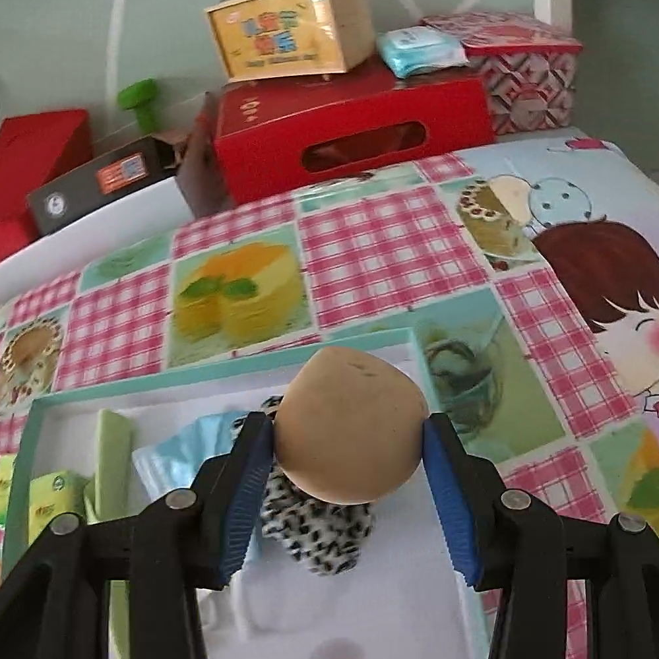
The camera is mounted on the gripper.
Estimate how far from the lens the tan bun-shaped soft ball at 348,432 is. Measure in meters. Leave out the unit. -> 0.111
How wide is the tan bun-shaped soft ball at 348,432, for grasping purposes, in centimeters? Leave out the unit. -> 4.5
